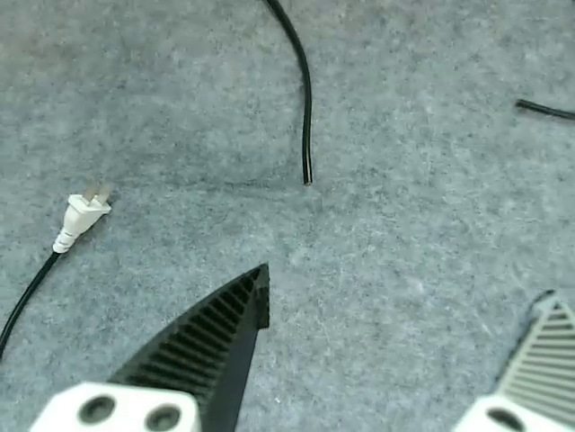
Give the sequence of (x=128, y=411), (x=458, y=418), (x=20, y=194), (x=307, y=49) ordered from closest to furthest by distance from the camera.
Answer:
(x=128, y=411) → (x=458, y=418) → (x=307, y=49) → (x=20, y=194)

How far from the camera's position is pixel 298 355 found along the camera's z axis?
0.689ft

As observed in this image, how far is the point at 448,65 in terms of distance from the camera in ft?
0.695

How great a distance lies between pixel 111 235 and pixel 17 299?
0.073 meters

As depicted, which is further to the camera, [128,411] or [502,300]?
[502,300]

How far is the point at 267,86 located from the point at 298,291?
11.6cm

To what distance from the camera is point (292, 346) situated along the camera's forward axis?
0.692 feet

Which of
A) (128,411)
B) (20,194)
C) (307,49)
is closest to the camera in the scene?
(128,411)

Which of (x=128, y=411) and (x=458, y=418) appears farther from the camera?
(x=458, y=418)

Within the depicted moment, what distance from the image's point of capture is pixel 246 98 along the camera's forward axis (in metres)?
0.233

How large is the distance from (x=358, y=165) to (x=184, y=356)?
150 millimetres

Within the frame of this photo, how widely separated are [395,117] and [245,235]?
0.102 m

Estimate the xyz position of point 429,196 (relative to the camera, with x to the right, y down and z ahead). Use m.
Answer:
(0.072, -0.010, 0.206)

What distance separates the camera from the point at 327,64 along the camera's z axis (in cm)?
22.6

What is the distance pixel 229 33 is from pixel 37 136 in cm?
13.9

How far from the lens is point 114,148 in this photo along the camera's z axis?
247 millimetres

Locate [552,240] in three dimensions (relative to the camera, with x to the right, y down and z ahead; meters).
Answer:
(0.125, 0.011, 0.193)

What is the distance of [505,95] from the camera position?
0.671 ft

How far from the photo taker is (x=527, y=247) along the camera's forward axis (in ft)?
0.637

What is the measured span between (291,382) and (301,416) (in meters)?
0.017

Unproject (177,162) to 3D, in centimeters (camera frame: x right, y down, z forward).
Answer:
(-6.4, -3.2, 23.7)

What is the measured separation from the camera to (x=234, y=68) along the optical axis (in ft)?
0.777
